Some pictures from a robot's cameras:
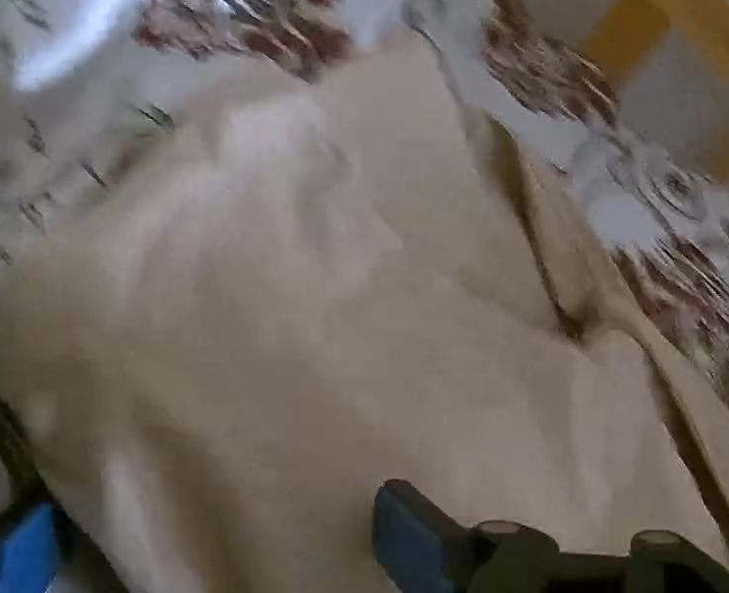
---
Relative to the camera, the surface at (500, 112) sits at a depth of 457 mm.
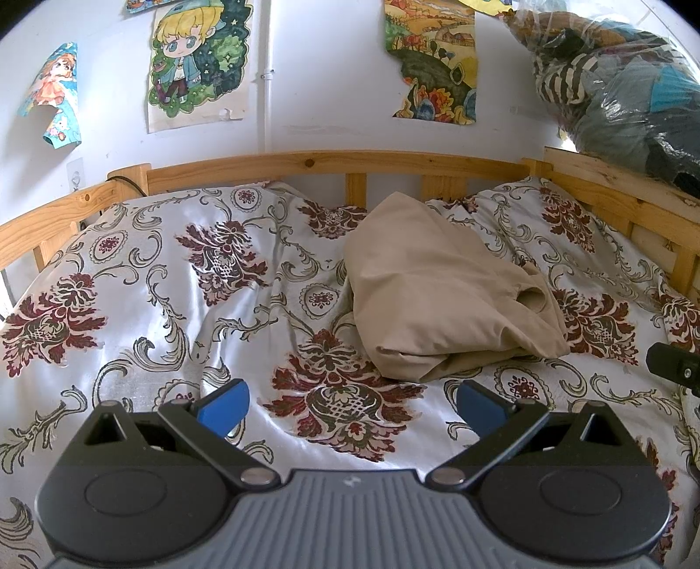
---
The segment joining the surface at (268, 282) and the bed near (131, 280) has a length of 214 mm.
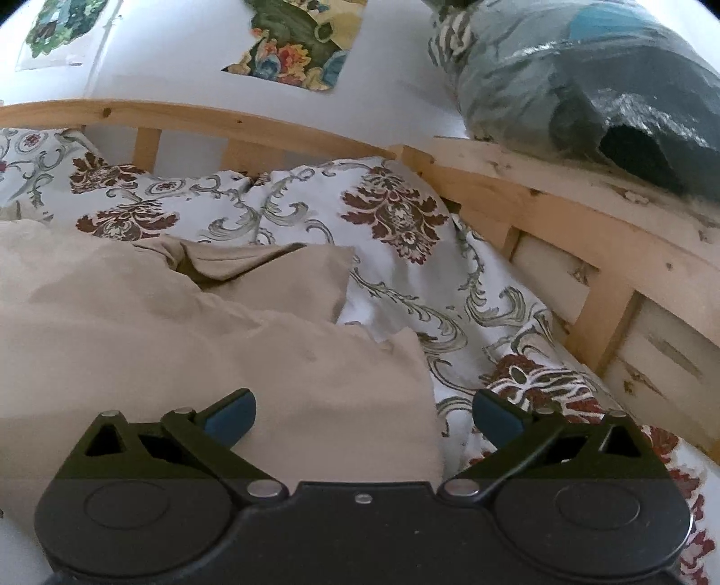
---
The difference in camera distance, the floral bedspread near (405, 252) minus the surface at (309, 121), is -206 mm.
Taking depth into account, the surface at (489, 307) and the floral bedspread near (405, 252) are 128 mm apart.
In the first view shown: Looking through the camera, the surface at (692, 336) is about 416 mm away.
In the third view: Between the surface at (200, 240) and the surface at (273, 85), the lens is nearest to the surface at (200, 240).
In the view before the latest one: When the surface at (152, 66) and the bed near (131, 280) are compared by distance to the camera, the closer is the bed near (131, 280).
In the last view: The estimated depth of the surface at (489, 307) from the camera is 332 mm.
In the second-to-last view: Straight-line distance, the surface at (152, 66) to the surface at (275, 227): 565 mm.
